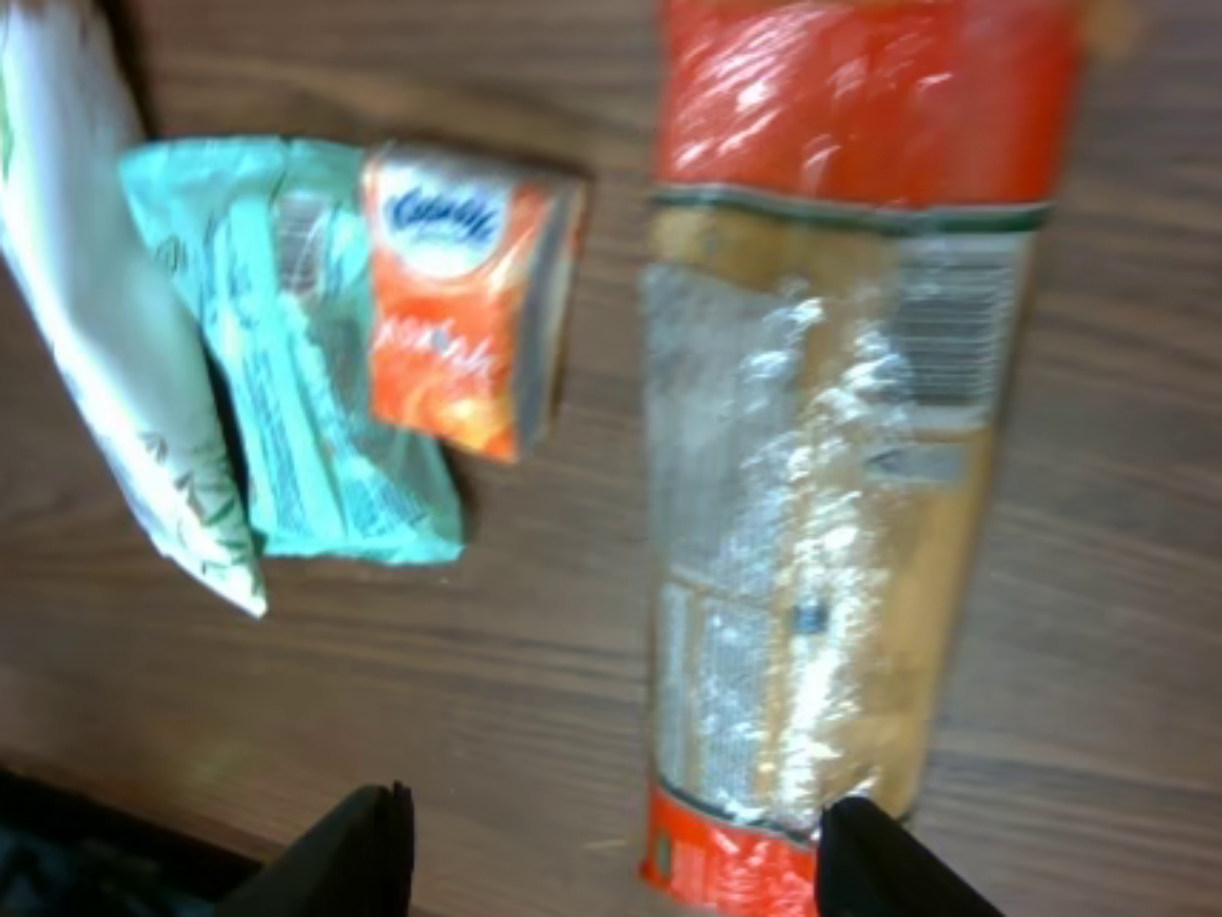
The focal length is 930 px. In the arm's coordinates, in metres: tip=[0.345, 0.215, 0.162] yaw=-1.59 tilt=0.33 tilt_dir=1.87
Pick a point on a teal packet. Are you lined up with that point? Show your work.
Teal packet: pixel (246, 212)
Spot straight below the gripper: (804, 369)
Offset right in the picture ≈ -0.151 m
Offset up in the picture ≈ 0.020 m
Picture right, in the arm's axes = (cos(yaw), sin(yaw)) = (cos(-1.59), sin(-1.59)) = (-0.019, -1.000)
Picture up, in the arm's axes = (-sin(yaw), cos(yaw)) = (1.000, -0.019)
Move = offset right · picture right + offset up · picture up = -0.151 · (-0.019, -1.000) + 0.020 · (1.000, -0.019) = (0.023, 0.151) m
New position = tip + move = (0.345, 0.215) + (0.023, 0.151) = (0.368, 0.366) m
Distance to move = √(0.023² + 0.151²) = 0.153 m
Lined up (within 0.02 m)? 0.153 ≥ 0.02, so no
